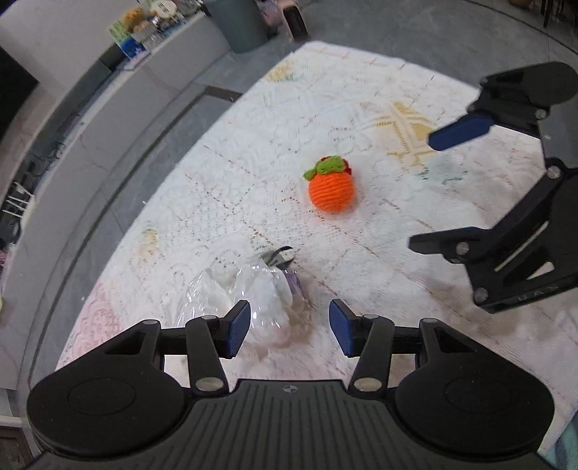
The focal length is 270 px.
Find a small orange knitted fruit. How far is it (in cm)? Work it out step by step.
Pixel: (332, 191)
Endpoints: (322, 158), (338, 212)
Size in pixels = √((338 − 322)² + (212 − 158)²) = 56 px
Physical size ≈ 4.6 cm
Distance = focal length × physical size / size in pixels = 270 × 4.6 / 56 = 22.2 cm
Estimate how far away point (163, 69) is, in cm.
105.7
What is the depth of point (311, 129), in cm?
26.6
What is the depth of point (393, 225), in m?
0.201
